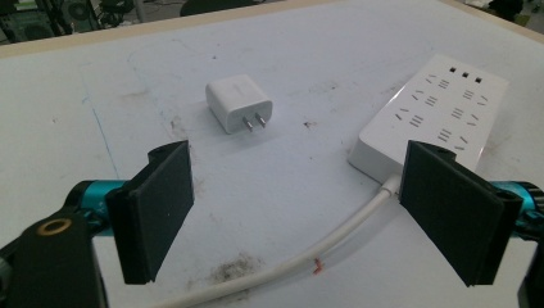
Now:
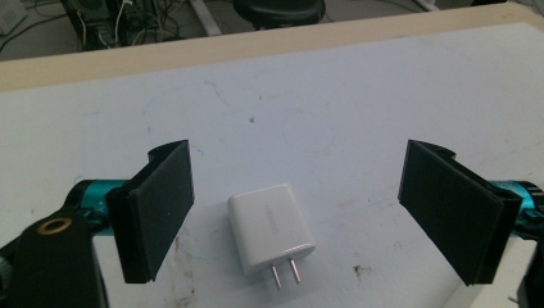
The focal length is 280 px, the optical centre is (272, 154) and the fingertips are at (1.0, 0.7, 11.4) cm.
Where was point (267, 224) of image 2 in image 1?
[236, 92]
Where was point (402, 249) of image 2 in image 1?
[337, 112]
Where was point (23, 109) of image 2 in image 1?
[26, 66]
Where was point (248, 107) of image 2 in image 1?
[210, 50]
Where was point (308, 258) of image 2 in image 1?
[271, 121]
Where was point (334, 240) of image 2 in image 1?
[287, 112]
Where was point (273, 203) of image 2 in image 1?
[238, 83]
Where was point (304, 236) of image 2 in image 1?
[262, 97]
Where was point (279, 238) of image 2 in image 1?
[245, 98]
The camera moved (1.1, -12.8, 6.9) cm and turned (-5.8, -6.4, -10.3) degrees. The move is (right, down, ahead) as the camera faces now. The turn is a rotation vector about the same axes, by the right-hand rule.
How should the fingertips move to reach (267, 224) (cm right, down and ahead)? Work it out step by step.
Same point in image 1: (236, 92)
Lens distortion: small
Without the rotation = (236, 92) rotated by (5.8, 6.4, 10.3) degrees = (281, 59)
Parallax in y = 59 − 224 = -165 px
Pixels from centre = 59 − 154 = -95 px
Depth = (focal length × move down − pixels from centre × move ahead) ÷ parallax = (280 × (-12.8) − (-95) × 6.9) ÷ (-165) = (-3584 − (-655.5)) ÷ (-165) = -2928.5 ÷ (-165) = 17.7 cm
Right of the camera = (x − centre x) × depth ÷ focal length = (267 − 272) × 17.7 ÷ 280 = -0.3 cm
Down from the camera = (y − centre y) × depth ÷ focal length = (224 − 154) × 17.7 ÷ 280 = 4.4 cm
Offset = (right, down, depth) − fingertips = (-0.3, 4.4, 17.7) − (1.0, 0.7, 11.4) = (-1.3, 3.7, 6.3) cm
Is that point where the fingertips would close? no
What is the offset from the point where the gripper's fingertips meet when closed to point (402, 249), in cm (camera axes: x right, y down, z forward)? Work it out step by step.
Same point in image 1: (337, 112)
Lens distortion: small
Without the rotation = (337, 112) rotated by (5.8, 6.4, 10.3) degrees = (382, 97)
Parallax in y = 97 − 249 = -152 px
Pixels from centre = 97 − 154 = -57 px
Depth = (focal length × move down − pixels from centre × move ahead) ÷ parallax = (280 × (-12.8) − (-57) × 6.9) ÷ (-152) = (-3584 − (-393.3)) ÷ (-152) = -3190.7 ÷ (-152) = 21.0 cm
Right of the camera = (x − centre x) × depth ÷ focal length = (402 − 272) × 21.0 ÷ 280 = 9.8 cm
Down from the camera = (y − centre y) × depth ÷ focal length = (249 − 154) × 21.0 ÷ 280 = 7.1 cm
Offset = (right, down, depth) − fingertips = (9.8, 7.1, 21.0) − (1.0, 0.7, 11.4) = (8.8, 6.4, 9.6) cm
Is that point where the fingertips would close? no
